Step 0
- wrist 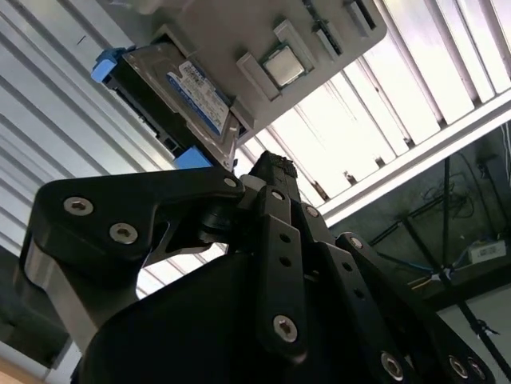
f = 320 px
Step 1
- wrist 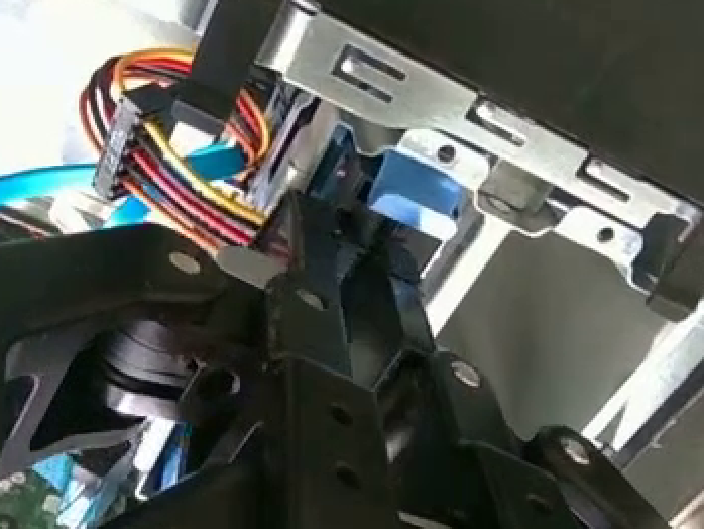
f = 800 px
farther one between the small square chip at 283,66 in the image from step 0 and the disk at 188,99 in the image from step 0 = the small square chip
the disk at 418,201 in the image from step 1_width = 1.7 centimeters
